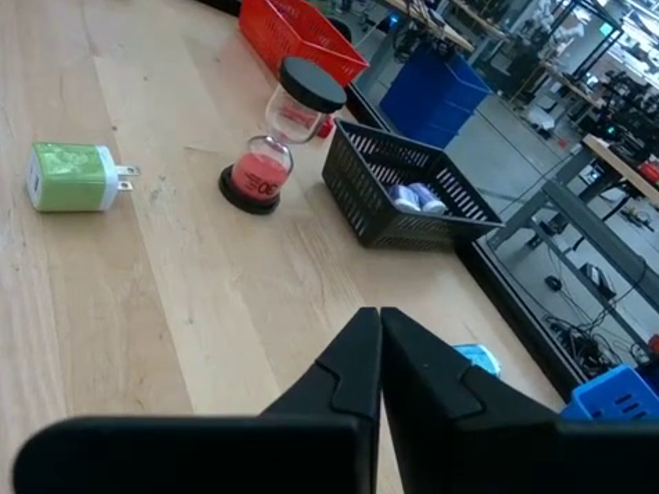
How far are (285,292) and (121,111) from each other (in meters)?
0.17

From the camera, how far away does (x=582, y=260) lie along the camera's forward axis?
2.46 meters

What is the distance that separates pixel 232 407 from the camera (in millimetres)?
208

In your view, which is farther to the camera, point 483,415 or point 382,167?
point 382,167

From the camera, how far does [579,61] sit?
3.90 meters

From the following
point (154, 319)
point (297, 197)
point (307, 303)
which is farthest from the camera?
point (297, 197)

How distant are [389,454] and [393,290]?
13.1cm

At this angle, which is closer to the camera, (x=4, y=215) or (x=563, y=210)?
(x=4, y=215)

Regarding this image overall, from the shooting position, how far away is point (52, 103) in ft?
0.93

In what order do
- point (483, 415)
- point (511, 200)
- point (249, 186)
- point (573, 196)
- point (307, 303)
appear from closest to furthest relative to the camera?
point (483, 415), point (307, 303), point (249, 186), point (573, 196), point (511, 200)

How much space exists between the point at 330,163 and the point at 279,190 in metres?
0.07

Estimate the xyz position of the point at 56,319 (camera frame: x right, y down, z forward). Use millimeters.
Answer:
(-117, 31, 193)

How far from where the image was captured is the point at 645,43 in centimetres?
343.2

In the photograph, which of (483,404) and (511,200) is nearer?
(483,404)

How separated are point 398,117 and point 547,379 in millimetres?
2866

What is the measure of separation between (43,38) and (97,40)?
0.04m

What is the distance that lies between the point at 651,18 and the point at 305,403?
14.902ft

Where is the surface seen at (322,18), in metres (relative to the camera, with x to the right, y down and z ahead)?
(-0.009, -0.293, 0.575)

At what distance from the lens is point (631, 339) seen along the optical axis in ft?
7.23

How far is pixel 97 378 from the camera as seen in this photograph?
0.18 metres

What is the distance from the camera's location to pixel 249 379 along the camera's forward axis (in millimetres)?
223

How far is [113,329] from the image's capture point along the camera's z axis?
0.20m

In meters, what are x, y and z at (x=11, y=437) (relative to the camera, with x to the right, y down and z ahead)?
(-0.111, 0.067, 0.156)
